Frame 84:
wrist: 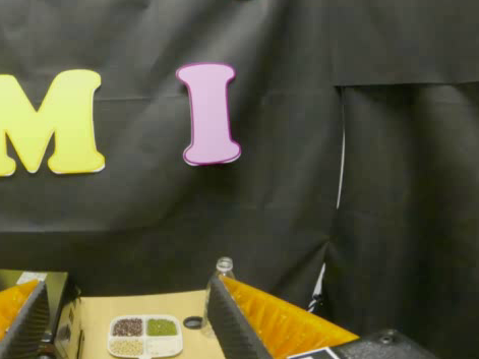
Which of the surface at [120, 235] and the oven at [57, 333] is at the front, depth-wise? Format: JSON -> {"estimate": "oven at [57, 333]"}
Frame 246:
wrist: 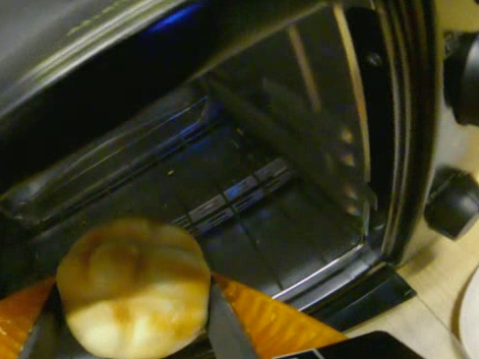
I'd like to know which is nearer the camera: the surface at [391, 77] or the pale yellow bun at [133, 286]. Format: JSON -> {"estimate": "surface at [391, 77]"}
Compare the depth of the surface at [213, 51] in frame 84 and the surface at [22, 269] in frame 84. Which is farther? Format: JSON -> {"estimate": "surface at [213, 51] in frame 84"}
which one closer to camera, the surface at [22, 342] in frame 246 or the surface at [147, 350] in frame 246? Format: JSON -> {"estimate": "surface at [22, 342] in frame 246"}
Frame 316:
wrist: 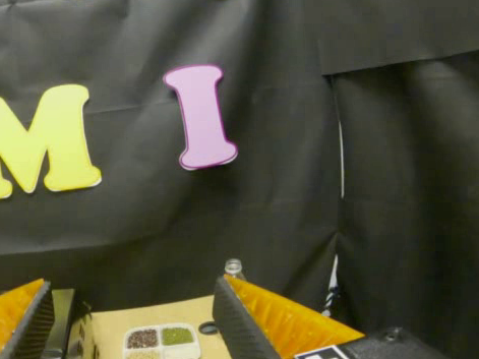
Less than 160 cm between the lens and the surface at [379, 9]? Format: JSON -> {"estimate": true}
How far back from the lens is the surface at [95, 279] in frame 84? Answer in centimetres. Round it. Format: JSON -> {"estimate_cm": 79}
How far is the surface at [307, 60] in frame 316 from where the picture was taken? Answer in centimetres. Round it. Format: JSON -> {"estimate_cm": 99}
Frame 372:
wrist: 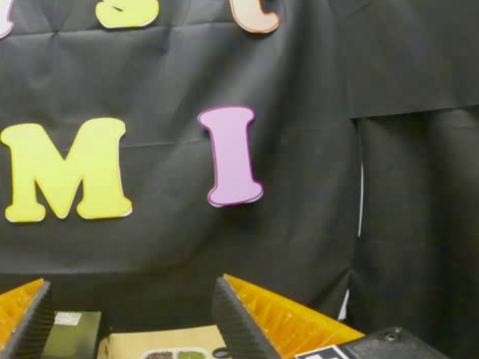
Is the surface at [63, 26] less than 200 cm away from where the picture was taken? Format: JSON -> {"estimate": true}
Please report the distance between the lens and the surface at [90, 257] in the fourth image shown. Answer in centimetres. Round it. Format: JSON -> {"estimate_cm": 78}
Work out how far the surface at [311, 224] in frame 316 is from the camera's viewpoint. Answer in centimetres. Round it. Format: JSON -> {"estimate_cm": 104}
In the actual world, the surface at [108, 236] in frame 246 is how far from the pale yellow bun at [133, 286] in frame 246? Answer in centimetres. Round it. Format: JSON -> {"estimate_cm": 3}
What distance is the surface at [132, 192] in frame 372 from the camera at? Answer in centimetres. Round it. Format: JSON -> {"estimate_cm": 83}
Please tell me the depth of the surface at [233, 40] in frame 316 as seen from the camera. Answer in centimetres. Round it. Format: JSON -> {"estimate_cm": 88}
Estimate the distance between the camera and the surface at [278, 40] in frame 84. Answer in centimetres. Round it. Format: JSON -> {"estimate_cm": 95}
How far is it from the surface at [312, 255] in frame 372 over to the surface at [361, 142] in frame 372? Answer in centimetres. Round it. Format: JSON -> {"estimate_cm": 43}
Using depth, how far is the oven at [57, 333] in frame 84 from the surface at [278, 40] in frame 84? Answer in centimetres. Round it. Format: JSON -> {"estimate_cm": 102}
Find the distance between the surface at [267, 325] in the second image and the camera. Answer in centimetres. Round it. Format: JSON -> {"estimate_cm": 10}
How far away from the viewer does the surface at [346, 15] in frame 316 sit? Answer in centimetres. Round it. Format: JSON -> {"estimate_cm": 83}
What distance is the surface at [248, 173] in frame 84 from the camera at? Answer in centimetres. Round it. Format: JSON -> {"estimate_cm": 95}
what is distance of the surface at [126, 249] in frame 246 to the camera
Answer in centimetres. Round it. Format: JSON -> {"estimate_cm": 12}
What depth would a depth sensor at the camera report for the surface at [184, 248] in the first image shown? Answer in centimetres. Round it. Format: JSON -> {"estimate_cm": 90}
